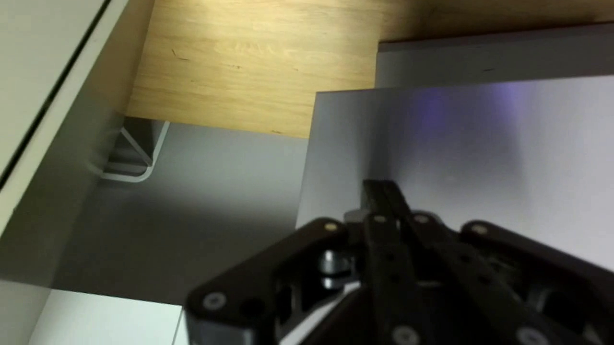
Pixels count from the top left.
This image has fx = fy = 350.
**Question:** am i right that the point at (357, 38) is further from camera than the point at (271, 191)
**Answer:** No.

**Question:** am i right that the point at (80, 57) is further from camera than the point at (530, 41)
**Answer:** No.

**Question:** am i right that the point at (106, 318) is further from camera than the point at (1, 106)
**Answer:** Yes.

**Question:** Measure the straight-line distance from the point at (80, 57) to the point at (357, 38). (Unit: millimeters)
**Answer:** My estimate is 422 mm.

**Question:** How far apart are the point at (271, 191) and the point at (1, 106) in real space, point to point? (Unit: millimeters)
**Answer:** Roughly 1016 mm.

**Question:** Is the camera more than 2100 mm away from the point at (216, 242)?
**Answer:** No.

